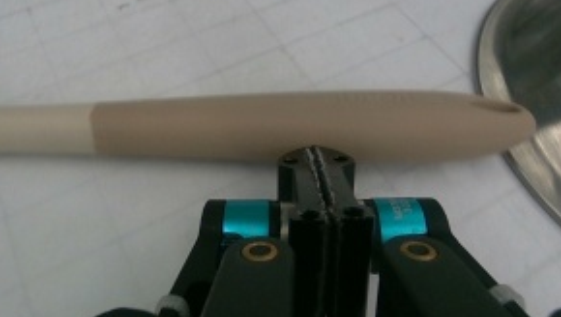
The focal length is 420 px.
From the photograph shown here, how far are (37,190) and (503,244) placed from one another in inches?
4.91

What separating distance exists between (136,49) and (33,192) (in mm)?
57

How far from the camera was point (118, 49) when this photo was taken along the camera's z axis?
0.456 ft

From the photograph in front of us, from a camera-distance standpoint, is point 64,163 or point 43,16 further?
point 43,16

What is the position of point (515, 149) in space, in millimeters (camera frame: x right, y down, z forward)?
(68, -2, 123)

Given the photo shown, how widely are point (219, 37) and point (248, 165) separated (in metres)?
0.053

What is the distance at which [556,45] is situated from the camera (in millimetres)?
142

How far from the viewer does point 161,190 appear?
0.370 feet

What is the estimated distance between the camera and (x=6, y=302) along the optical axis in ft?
0.311

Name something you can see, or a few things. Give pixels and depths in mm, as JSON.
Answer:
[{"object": "spatula handle", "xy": [246, 126], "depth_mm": 101}]

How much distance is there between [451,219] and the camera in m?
0.114

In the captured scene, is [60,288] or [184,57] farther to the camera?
[184,57]

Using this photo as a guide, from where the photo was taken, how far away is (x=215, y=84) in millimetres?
134

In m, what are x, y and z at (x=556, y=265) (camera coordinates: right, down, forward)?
(0.071, 0.028, 0.108)

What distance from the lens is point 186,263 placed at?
75mm

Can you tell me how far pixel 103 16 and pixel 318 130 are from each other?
9.6 cm

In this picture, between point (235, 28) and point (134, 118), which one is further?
point (235, 28)

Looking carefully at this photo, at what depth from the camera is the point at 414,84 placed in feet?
0.455
